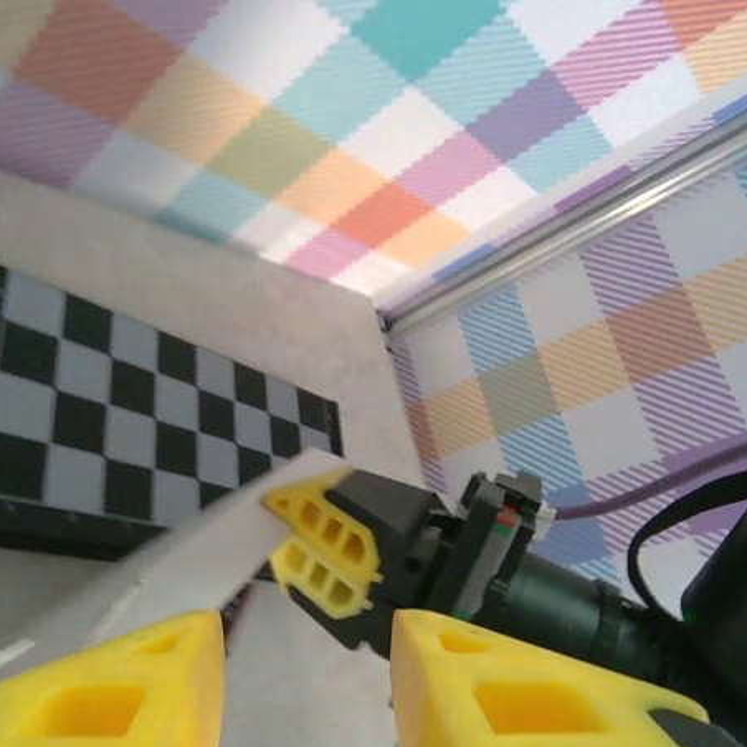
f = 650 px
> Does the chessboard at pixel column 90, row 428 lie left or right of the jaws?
left
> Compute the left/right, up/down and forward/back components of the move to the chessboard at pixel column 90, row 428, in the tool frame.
left: 14.5 centimeters; down: 13.9 centimeters; forward: 31.9 centimeters
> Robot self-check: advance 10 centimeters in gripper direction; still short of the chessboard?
yep
